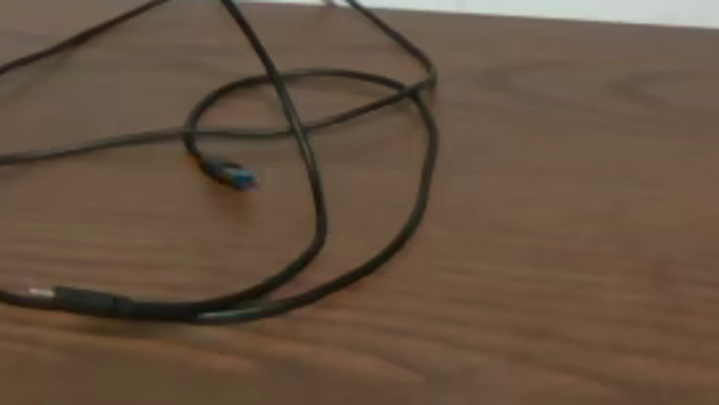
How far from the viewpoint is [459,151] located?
45.5 cm

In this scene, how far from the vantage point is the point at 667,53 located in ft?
1.776

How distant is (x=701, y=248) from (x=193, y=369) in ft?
0.732

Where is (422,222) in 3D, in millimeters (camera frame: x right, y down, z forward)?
(31, 9, 405)

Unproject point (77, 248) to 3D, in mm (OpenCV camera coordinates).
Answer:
(-120, 20, 405)

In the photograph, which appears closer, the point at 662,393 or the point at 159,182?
the point at 662,393

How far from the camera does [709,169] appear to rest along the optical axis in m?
0.427

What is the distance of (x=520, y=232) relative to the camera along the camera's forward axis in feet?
1.295

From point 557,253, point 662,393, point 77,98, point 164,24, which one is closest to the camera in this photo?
point 662,393

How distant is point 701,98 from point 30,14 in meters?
0.456

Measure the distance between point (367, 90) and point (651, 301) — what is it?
23.1 cm

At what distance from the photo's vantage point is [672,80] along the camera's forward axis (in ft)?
1.682

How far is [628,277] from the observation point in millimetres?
363

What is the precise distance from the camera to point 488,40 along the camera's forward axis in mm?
565

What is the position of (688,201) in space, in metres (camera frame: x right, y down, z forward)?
(0.164, 0.000, 0.406)

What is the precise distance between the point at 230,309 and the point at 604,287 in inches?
6.12

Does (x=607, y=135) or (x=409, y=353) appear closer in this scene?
(x=409, y=353)

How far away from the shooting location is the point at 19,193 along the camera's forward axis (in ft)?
1.458

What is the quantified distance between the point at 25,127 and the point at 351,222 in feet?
0.663

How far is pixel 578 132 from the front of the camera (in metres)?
0.464

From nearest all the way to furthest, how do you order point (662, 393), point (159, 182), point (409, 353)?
point (662, 393) < point (409, 353) < point (159, 182)

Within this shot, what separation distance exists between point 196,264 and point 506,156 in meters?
0.167

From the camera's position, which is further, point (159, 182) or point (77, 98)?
point (77, 98)
